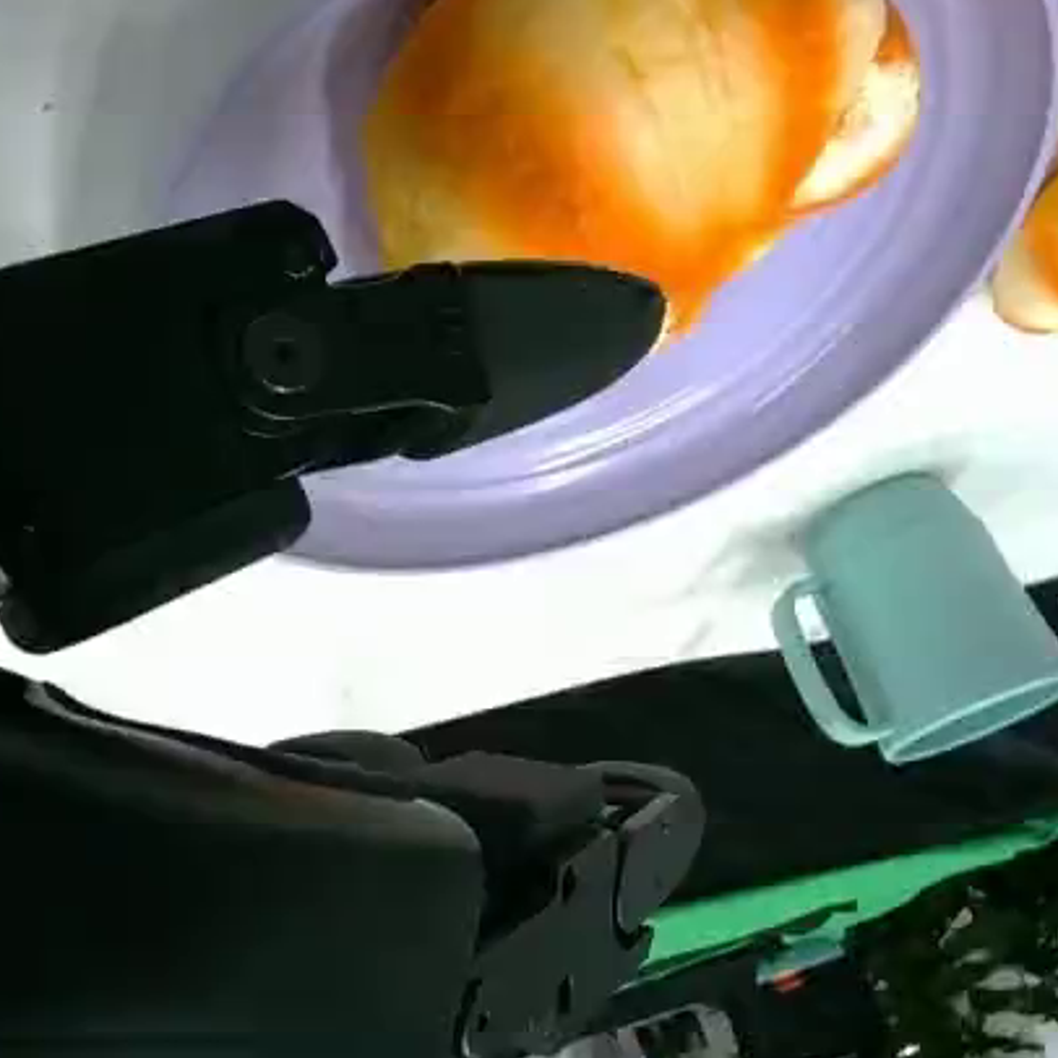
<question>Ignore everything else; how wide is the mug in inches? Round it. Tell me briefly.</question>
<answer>Around 4 inches across.</answer>
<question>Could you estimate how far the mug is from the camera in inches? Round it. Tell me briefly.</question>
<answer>About 15 inches.</answer>
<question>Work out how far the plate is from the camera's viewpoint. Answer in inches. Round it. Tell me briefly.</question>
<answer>Around 10 inches.</answer>
